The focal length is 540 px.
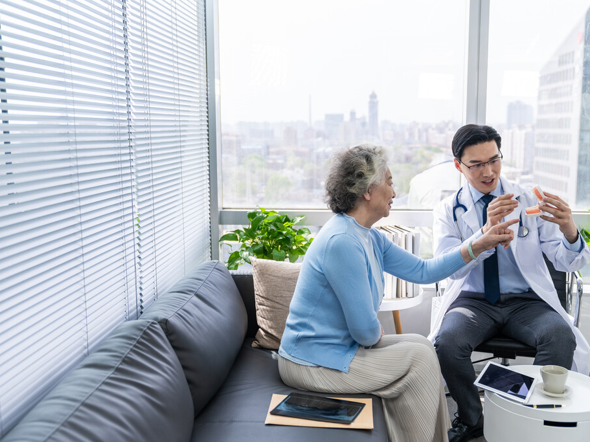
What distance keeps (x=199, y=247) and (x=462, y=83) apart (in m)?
2.07

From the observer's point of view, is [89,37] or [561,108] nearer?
[89,37]

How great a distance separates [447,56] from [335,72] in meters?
0.75

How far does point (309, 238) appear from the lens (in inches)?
148

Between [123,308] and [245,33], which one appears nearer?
[123,308]

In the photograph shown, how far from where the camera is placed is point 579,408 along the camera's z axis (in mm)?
1951

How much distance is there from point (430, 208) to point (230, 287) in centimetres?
173

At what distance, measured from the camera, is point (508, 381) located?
2141mm

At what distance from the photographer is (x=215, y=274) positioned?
266cm

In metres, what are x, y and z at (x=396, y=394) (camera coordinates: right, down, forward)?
(0.39, 0.66, 2.08)

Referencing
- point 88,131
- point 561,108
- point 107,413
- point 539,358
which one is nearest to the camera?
point 107,413

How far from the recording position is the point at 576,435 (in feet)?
6.31

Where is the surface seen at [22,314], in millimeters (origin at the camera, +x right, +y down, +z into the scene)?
(-781, 270, 1538)

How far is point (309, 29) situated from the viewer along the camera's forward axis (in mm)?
3703

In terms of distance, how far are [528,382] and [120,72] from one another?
2074mm

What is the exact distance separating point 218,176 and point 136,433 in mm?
2603

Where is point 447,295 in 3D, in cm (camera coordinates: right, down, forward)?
(81, 40, 293)

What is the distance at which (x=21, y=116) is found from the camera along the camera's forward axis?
1.53m

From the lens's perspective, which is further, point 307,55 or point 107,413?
point 307,55

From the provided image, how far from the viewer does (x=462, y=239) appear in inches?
115

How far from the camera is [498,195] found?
2925mm

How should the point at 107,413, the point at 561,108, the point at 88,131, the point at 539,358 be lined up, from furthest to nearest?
the point at 561,108
the point at 539,358
the point at 88,131
the point at 107,413

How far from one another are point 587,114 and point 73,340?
131 inches
